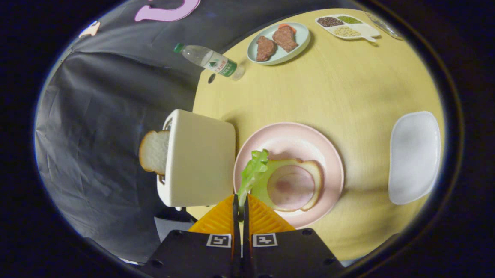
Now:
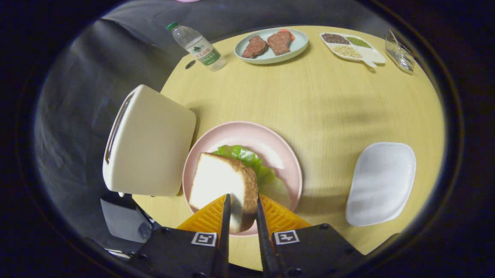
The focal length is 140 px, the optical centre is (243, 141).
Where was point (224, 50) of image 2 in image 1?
[238, 58]
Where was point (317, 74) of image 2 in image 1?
[330, 60]
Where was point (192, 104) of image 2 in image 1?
[227, 116]
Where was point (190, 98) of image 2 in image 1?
[223, 111]
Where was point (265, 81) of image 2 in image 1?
[286, 79]
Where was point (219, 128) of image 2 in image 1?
[258, 133]
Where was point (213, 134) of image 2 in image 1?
[254, 140]
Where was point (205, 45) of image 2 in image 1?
[219, 59]
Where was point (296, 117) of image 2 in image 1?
[325, 108]
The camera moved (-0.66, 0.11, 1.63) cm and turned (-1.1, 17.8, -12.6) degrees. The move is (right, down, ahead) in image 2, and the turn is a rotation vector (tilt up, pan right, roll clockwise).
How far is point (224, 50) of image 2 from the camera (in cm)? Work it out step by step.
Match in image 1: (238, 58)
Lens distortion: too large to triangulate
Depth ~ 42.3 cm
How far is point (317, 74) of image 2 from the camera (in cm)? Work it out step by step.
Match in image 1: (330, 60)
Lens distortion: too large to triangulate
Depth ~ 23.0 cm
